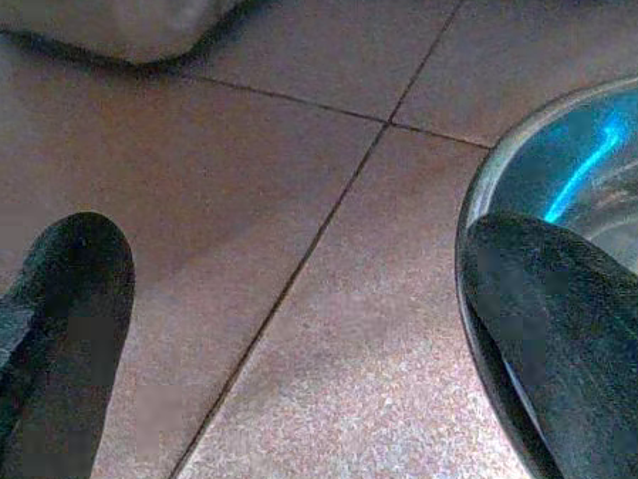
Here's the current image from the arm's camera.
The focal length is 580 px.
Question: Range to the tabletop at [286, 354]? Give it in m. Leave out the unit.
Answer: 0.144

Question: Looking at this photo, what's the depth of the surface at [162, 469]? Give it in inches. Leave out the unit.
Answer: 5.0

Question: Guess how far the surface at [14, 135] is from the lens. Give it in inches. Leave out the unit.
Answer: 7.9

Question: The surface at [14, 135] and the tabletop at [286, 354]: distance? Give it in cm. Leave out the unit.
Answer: 13.6

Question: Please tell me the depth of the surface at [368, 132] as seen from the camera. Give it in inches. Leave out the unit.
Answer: 7.8

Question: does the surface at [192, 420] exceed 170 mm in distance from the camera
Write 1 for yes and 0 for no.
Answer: 0

